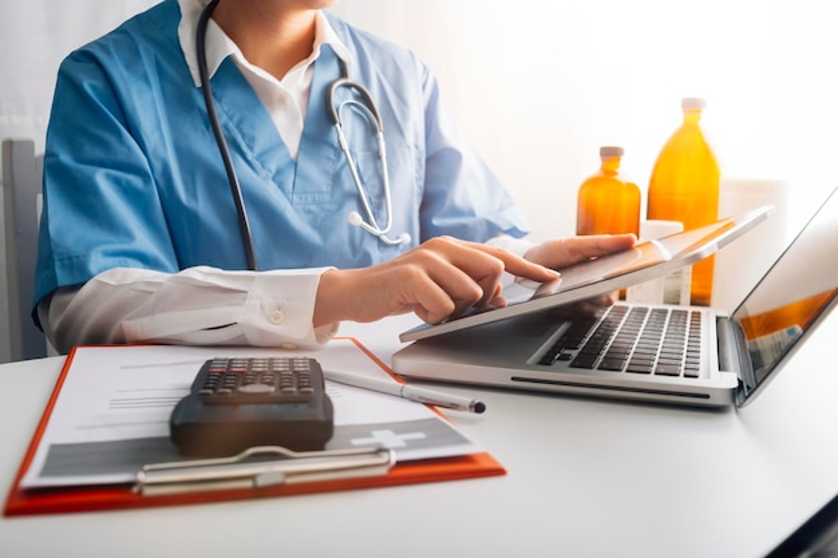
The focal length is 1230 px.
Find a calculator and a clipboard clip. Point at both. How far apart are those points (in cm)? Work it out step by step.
Calculator: pixel (253, 407), depth ≈ 60.3 cm
Clipboard clip: pixel (263, 470), depth ≈ 57.0 cm
Gap in the image plane ≈ 2.7 cm
Depth gap = 60.3 - 57.0 = 3.3 cm
Total distance = √(gap in the image plane² + depth gap²) = √(2.7² + 3.3²) = 4.3 cm
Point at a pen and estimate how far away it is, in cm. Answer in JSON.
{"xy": [407, 391], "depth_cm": 68.9}
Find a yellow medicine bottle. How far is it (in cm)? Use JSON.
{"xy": [687, 189], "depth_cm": 114.6}
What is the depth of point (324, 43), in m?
1.212
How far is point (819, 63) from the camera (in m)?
1.380
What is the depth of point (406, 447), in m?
0.607
